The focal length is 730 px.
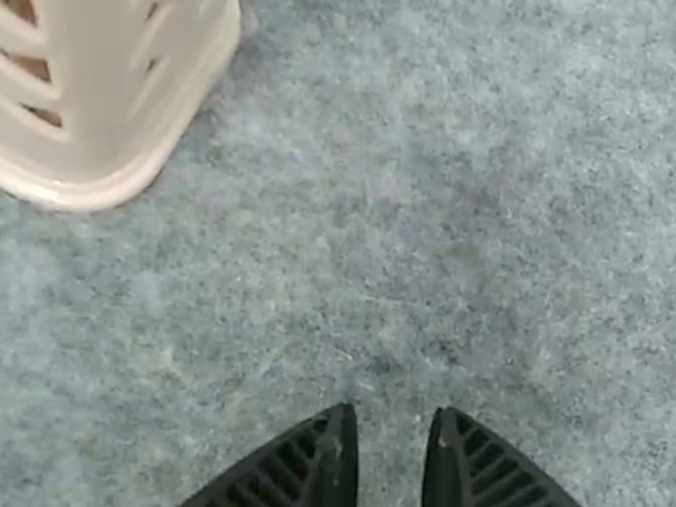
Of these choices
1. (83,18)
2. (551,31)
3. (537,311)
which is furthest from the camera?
(551,31)

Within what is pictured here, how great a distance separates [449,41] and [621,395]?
0.341ft

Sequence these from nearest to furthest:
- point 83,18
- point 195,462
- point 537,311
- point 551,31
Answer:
point 83,18 → point 195,462 → point 537,311 → point 551,31

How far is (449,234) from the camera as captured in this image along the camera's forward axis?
7.09 inches

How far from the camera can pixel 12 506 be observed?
0.459 ft

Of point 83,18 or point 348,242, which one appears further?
point 348,242

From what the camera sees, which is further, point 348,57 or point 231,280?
point 348,57

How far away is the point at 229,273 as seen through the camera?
0.16 meters

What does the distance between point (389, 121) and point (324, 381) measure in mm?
69

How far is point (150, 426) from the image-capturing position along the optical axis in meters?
0.15

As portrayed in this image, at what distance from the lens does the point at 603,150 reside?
0.20 meters

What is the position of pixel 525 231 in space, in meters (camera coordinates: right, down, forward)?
(0.048, -0.006, 0.185)

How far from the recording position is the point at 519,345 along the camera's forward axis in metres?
0.17

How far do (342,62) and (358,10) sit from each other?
1.7 centimetres

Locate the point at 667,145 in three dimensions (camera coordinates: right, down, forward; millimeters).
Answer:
(95, -31, 206)

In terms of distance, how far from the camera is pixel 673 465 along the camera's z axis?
0.567 feet

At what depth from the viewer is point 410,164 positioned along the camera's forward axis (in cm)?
18.4

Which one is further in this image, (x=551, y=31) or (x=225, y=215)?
(x=551, y=31)

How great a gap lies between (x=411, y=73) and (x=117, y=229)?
8.4 cm

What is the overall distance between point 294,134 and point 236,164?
0.054 feet

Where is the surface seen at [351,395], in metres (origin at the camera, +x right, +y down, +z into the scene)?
(0.003, 0.031, 0.161)

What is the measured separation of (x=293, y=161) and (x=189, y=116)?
0.03 metres

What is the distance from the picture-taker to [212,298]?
0.530ft
